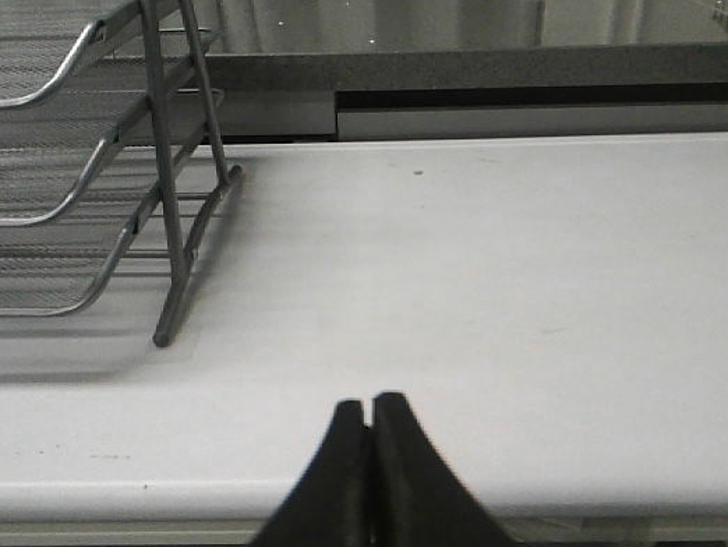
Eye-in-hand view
**Compute the depth of the spot at pixel (296, 115) in camera coordinates.**
Close to 28.5 inches.

**Which sits closer to the camera, the spot at pixel (272, 155) or the spot at pixel (276, 430), in this frame?**
It's the spot at pixel (276, 430).

**Work out how far the spot at pixel (398, 161) is from the camera's viewpoint.**
Depth: 27.3 inches.

**how far is the spot at pixel (214, 211) from the spot at pixel (276, 430) in real life**
About 9.8 inches.

**Camera distance of the spot at pixel (664, 166)?**
26.2 inches.

**how far is it the spot at pixel (430, 237) to the spot at pixel (296, 115)**
I get 10.0 inches.

